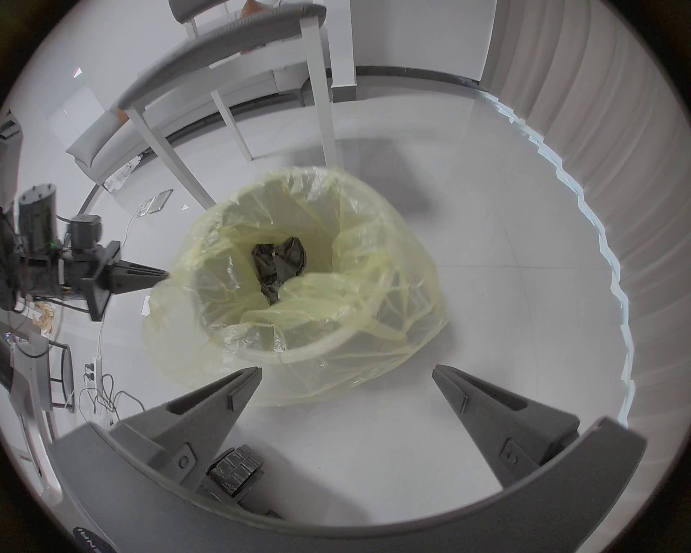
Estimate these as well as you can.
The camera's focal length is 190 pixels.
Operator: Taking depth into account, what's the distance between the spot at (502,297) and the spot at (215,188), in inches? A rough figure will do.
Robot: Approximately 39 inches
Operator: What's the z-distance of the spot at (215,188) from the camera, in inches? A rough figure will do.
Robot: Approximately 24 inches
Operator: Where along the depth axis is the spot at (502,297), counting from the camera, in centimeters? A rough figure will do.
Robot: Approximately 36 centimeters
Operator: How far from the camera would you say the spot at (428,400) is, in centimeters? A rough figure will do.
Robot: Approximately 30 centimeters
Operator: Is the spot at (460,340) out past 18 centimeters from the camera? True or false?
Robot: True
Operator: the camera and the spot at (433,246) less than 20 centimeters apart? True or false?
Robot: False
